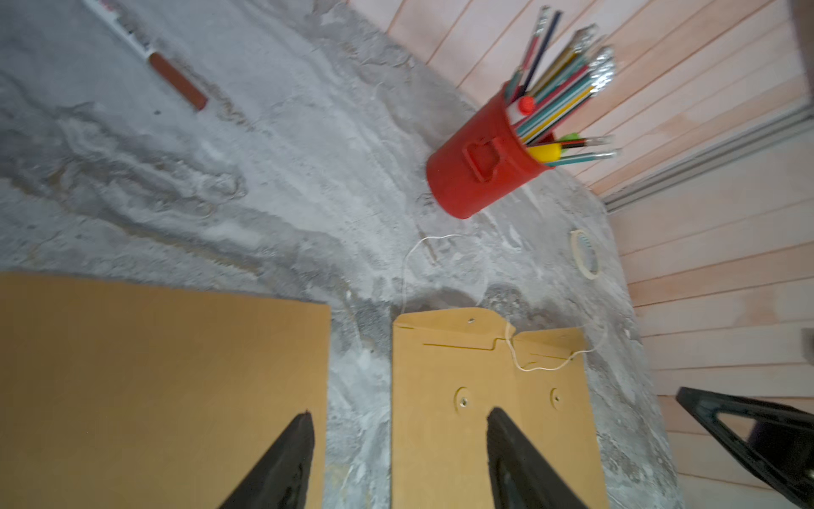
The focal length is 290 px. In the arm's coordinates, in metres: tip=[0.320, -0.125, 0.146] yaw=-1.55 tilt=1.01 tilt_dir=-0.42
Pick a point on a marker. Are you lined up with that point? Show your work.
Marker: at (168, 73)
Where the gripper would land if it went straight down: (292, 407)
Offset right in the picture ≈ -0.122 m
Offset up in the picture ≈ 0.212 m
Picture right, in the arm's axes = (cos(yaw), sin(yaw)) = (cos(-1.55), sin(-1.55)) = (0.021, -1.000)
Picture up, in the arm's axes = (-sin(yaw), cos(yaw)) = (1.000, 0.021)
Move = offset right · picture right + offset up · picture up = -0.122 · (0.021, -1.000) + 0.212 · (1.000, 0.021) = (0.209, 0.126) m
New position = tip + move = (0.320, -0.125) + (0.209, 0.126) = (0.529, 0.001) m
Length of the move = √(0.209² + 0.126²) = 0.244 m
Lined up (within 0.02 m)? 0.244 ≥ 0.02, so no
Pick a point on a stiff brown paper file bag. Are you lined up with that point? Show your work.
Stiff brown paper file bag: at (456, 375)
Where the gripper would land if it went straight down: (292, 407)
Offset right in the picture ≈ 0.155 m
Offset up in the picture ≈ 0.023 m
Picture right, in the arm's axes = (cos(yaw), sin(yaw)) = (cos(-1.55), sin(-1.55)) = (0.021, -1.000)
Picture up, in the arm's axes = (-sin(yaw), cos(yaw)) = (1.000, 0.021)
Move = offset right · picture right + offset up · picture up = 0.155 · (0.021, -1.000) + 0.023 · (1.000, 0.021) = (0.026, -0.155) m
New position = tip + move = (0.320, -0.125) + (0.026, -0.155) = (0.346, -0.280) m
Length of the move = √(0.026² + (-0.155)²) = 0.157 m
Lined up (within 0.02 m)? 0.157 ≥ 0.02, so no
